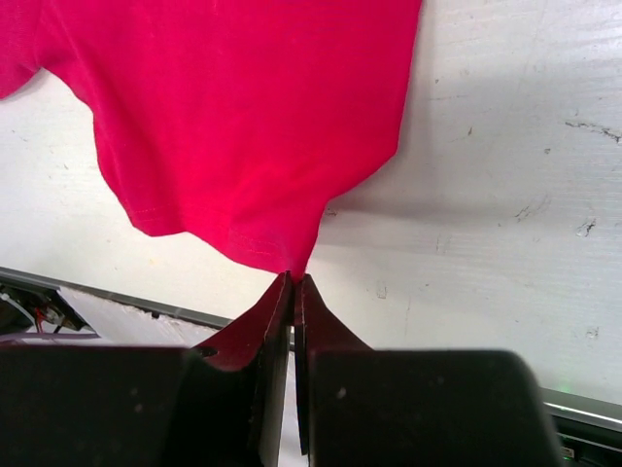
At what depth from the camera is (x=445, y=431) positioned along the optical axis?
3.0cm

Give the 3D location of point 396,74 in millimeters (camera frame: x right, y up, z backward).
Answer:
(27, 53, -123)

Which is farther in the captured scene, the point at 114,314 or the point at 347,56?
the point at 114,314

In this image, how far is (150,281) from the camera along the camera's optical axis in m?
0.31

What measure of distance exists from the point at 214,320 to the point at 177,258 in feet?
0.22

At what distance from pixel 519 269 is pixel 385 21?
108 millimetres

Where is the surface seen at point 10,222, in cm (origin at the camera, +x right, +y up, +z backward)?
(-28.7, 1.6, -35.9)

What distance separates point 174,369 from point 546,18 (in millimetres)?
122

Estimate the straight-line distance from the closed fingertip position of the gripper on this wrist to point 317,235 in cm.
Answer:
3.4

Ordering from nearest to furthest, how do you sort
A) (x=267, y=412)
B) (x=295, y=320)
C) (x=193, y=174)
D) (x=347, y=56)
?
(x=267, y=412), (x=295, y=320), (x=347, y=56), (x=193, y=174)

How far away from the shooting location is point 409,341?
0.710ft

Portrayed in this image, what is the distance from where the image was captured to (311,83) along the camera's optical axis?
0.14 metres

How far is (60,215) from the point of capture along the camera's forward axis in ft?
0.99

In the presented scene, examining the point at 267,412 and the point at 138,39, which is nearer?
the point at 267,412

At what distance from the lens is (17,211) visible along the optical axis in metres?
0.34

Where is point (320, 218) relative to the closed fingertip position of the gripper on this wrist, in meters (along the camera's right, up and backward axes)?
(0.010, 0.026, -0.023)

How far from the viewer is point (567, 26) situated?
99mm

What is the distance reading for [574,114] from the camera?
11.1 centimetres

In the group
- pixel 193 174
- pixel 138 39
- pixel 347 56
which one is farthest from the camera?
pixel 193 174

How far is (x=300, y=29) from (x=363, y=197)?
7.0cm

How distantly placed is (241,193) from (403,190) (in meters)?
0.08

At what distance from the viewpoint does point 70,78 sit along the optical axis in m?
0.19

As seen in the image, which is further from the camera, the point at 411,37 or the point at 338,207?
the point at 338,207

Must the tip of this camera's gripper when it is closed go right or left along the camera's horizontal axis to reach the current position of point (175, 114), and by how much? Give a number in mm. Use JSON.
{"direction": "left", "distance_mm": 56}

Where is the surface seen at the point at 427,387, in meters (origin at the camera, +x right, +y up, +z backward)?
(0.010, -0.013, -0.033)

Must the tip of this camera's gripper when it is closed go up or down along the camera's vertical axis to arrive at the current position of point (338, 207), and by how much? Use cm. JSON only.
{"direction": "up", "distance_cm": 3.1}

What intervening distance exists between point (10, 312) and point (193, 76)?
48.5 cm
